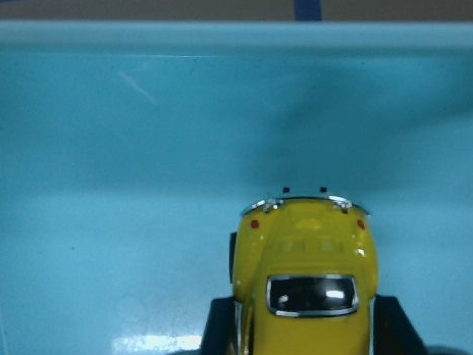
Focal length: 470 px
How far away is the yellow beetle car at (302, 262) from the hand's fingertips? approx 33 mm
